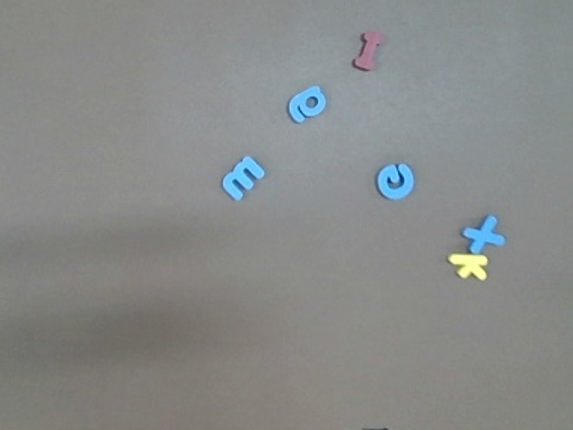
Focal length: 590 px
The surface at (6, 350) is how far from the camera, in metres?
Close to 0.539 m.
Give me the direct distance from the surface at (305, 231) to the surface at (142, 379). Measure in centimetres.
Just about 21.3 cm.
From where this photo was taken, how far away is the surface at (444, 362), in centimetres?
About 57.3 cm.
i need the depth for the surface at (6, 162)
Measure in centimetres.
I'd estimate 52.3 cm.
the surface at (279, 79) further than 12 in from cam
Yes
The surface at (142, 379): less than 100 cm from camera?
Yes
